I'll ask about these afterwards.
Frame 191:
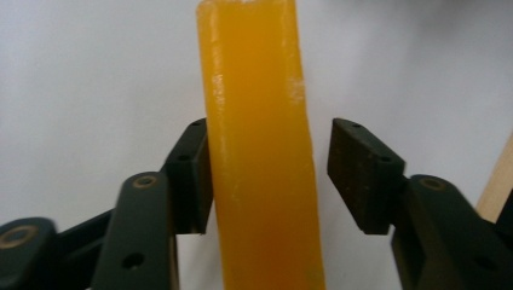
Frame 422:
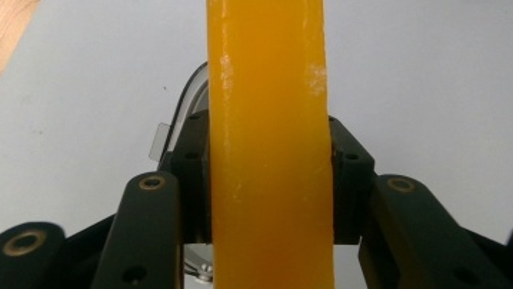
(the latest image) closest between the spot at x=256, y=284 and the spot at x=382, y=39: The spot at x=256, y=284.
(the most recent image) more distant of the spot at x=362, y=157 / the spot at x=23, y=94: The spot at x=23, y=94.
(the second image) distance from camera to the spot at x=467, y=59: 0.230 m.
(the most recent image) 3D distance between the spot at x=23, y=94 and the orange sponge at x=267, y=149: 0.243 m.
